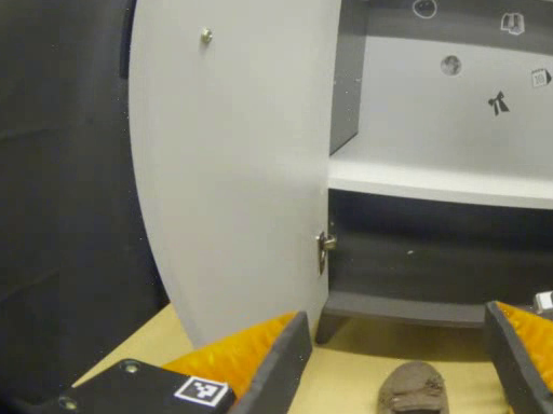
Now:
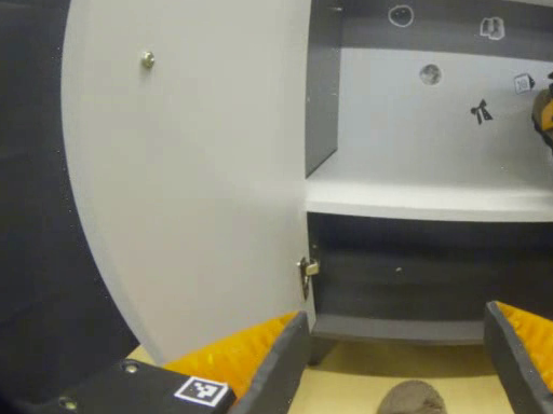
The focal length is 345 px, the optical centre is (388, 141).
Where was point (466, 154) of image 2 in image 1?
[481, 142]
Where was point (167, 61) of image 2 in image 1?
[220, 40]
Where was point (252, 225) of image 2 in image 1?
[281, 196]
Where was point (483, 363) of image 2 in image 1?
[484, 351]
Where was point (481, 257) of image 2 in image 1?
[490, 244]
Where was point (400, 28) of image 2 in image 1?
[423, 19]
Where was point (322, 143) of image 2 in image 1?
[345, 126]
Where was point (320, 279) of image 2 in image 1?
[335, 255]
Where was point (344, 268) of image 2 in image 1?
[358, 247]
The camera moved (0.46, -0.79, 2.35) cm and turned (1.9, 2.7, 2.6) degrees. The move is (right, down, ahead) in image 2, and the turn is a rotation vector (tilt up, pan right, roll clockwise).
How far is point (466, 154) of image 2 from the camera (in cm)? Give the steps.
In image 1: (481, 142)
Lens distortion: small
Corrected for the turn = (481, 142) rotated by (-1.9, -2.7, -2.6) degrees = (464, 150)
Shift in y = 150 - 154 = -4 px, too small to triangulate
Depth by eye ≈ 59.5 cm
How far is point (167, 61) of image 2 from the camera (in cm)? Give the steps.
In image 1: (220, 40)
Lens distortion: too large to triangulate
Depth by eye ≈ 13.0 cm
